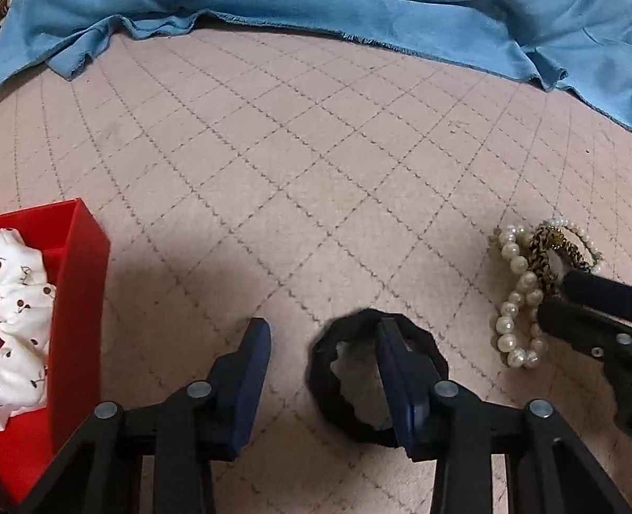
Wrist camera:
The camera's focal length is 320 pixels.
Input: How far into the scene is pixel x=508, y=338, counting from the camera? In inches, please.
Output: 5
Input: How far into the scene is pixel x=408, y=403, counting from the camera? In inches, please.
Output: 3
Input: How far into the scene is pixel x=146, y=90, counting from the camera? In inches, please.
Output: 8
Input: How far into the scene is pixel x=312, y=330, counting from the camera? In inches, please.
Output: 5
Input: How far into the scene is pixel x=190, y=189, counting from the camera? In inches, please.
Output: 6
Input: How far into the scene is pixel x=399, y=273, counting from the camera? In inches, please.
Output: 6
